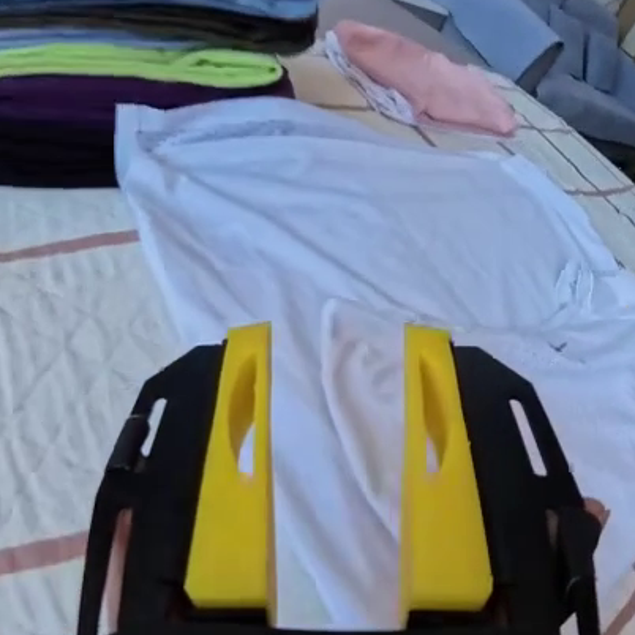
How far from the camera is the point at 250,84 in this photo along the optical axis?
13.64 inches

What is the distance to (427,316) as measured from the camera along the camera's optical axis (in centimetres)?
33.2

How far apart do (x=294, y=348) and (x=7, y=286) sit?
18.9 centimetres

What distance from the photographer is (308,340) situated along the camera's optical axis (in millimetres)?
286

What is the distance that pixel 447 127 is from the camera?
58.5 cm

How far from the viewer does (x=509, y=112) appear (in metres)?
0.662

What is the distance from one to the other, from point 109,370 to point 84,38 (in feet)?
0.835

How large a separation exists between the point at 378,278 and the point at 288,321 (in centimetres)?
9.1

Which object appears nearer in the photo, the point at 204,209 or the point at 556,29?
the point at 204,209

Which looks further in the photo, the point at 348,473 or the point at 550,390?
the point at 550,390

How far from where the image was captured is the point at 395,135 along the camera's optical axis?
1.746ft

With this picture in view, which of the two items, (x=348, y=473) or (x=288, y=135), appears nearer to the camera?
(x=348, y=473)

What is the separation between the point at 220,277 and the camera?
0.975ft

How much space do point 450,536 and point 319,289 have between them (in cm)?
25.7

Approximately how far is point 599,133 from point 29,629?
2.848m

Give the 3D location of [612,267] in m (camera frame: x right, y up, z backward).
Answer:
(0.374, 0.066, -0.490)

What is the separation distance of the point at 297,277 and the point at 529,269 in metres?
0.260

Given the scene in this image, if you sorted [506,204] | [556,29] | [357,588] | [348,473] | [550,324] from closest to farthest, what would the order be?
[357,588] → [348,473] → [550,324] → [506,204] → [556,29]

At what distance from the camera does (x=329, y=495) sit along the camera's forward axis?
0.222 metres

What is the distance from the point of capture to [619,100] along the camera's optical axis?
2.475m

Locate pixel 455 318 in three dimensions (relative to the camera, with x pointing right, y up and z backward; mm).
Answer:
(109, 0, -341)

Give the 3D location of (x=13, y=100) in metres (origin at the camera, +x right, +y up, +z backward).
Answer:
(-0.232, 0.168, -0.270)

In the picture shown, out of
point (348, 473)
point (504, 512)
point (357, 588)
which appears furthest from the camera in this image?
point (348, 473)
